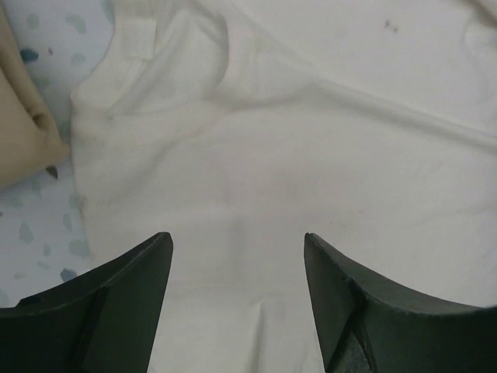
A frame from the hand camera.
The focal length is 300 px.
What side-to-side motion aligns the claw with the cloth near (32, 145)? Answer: Left by 132 mm.
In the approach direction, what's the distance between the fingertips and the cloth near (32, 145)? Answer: 67 mm.
